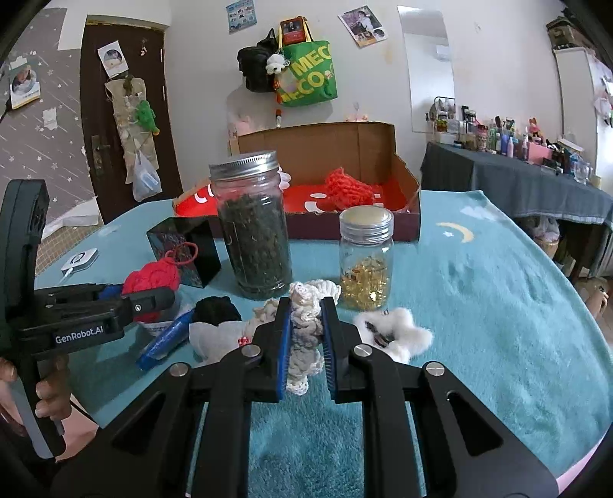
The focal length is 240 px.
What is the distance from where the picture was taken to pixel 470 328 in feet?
0.484

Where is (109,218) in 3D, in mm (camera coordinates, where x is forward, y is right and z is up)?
(1073, -1190, 159)

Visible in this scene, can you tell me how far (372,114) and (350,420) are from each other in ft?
4.781

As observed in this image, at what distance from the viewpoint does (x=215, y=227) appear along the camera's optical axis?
0.326 metres

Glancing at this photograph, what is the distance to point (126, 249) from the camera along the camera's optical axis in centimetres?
35.0

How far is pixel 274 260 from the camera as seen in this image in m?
0.203

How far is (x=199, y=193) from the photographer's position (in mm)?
398

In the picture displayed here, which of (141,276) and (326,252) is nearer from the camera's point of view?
(141,276)

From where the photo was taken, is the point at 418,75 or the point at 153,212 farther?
the point at 418,75

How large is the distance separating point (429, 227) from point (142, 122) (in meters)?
1.739

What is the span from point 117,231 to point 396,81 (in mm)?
1499

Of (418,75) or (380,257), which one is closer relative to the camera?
(380,257)

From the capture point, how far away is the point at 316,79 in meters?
1.021

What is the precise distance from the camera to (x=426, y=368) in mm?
60

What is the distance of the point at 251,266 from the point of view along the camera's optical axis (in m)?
0.198

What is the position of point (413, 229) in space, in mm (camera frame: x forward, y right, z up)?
(265, 132, 18)

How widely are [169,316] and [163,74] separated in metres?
2.078

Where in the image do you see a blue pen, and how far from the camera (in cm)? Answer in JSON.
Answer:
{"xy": [165, 341], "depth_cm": 15.0}
